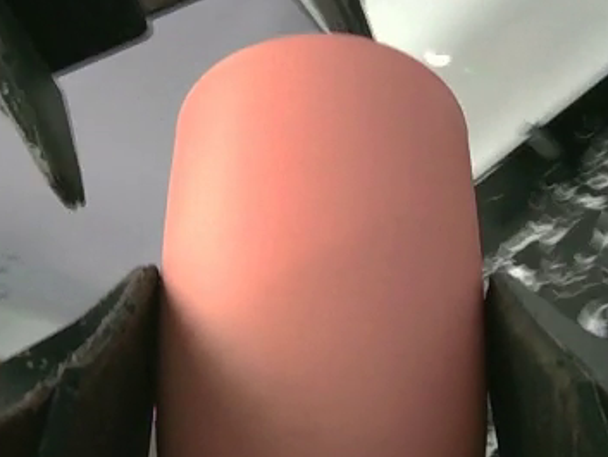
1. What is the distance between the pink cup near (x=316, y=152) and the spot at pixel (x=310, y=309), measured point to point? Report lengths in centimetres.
3.1 cm.
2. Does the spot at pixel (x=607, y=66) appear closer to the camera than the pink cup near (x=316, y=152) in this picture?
No.
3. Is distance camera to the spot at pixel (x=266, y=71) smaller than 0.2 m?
Yes.
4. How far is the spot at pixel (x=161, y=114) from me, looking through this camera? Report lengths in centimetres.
73.8 cm.
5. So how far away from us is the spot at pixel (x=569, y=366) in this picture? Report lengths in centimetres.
8.8 cm.
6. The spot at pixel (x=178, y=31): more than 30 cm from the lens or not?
Yes.
